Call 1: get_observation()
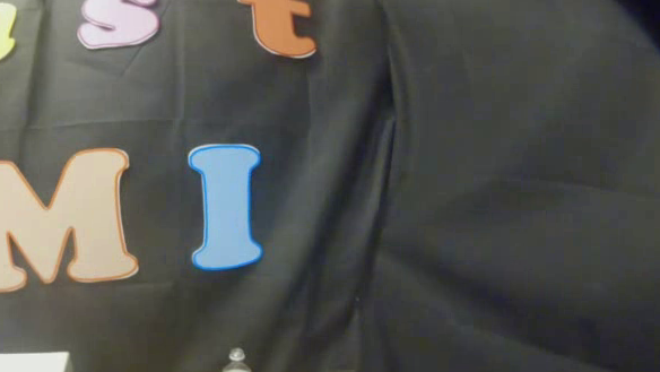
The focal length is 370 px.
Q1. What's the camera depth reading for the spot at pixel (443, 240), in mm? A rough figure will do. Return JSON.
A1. {"value_mm": 830}

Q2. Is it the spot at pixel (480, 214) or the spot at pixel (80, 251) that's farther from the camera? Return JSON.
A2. {"value": "spot at pixel (480, 214)"}

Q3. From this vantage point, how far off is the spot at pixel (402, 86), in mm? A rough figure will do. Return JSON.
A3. {"value_mm": 1044}

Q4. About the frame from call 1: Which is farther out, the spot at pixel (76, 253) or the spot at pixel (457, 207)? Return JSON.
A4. {"value": "spot at pixel (457, 207)"}

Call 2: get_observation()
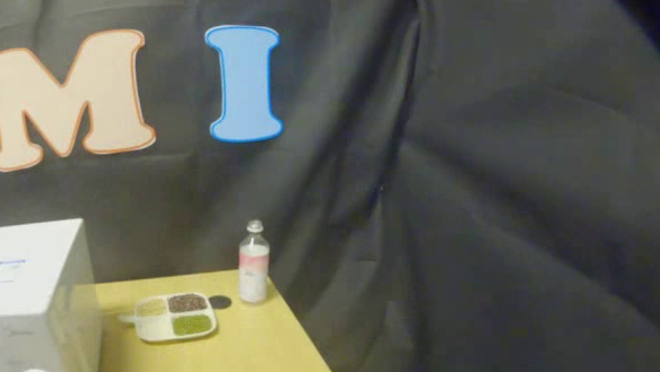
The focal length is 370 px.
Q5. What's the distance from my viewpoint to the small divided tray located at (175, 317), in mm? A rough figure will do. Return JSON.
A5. {"value_mm": 606}

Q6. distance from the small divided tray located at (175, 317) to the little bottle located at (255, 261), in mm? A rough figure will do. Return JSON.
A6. {"value_mm": 206}

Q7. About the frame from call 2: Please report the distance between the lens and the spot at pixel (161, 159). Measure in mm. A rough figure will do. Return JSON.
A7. {"value_mm": 720}

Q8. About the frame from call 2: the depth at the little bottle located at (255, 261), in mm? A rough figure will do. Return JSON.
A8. {"value_mm": 697}

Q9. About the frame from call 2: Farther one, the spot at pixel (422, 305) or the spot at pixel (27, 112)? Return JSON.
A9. {"value": "spot at pixel (422, 305)"}

